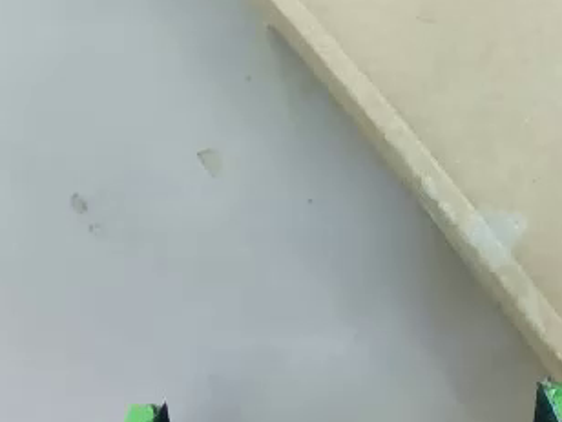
Pixel (389, 126) sits 5.5 inches from the camera.
The depth of pixel (187, 143) is 10.3 inches.
Between pixel (455, 132) and pixel (28, 101), the one more in the foreground is pixel (455, 132).
Seen from the camera, pixel (484, 183) lies at a depth of 5.1 inches.
